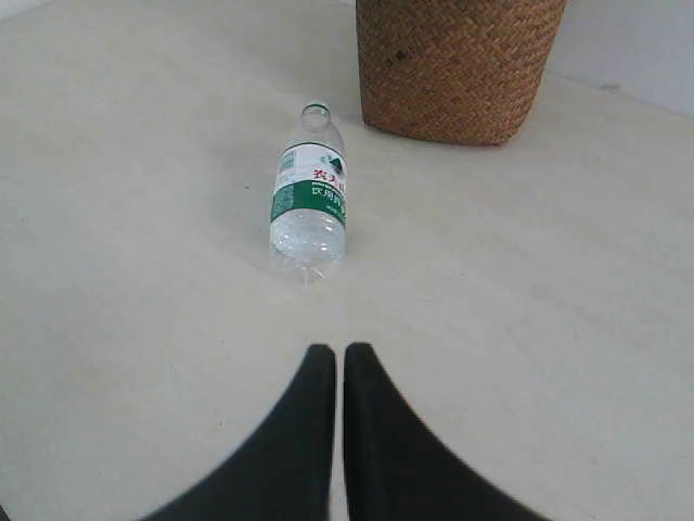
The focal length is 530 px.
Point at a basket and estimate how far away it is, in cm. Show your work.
Pixel: (455, 66)
Opposite edges: (359, 73), (542, 73)
Size in pixels = 542 − 359 = 183 px
Physical size ≈ 17.8 cm
Distance from the camera = focal length × physical size / size in pixels = 530 × 17.8 / 183 = 51.6 cm
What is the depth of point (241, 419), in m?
0.37
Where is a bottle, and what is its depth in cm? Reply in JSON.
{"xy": [309, 192], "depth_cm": 41.6}
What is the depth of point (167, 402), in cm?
38.4
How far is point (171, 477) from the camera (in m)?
0.35
